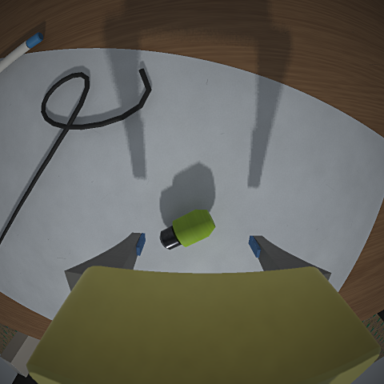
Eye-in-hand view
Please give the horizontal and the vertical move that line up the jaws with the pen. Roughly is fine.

Needs 0.18 m to the left and 0.15 m up to point at the pen.

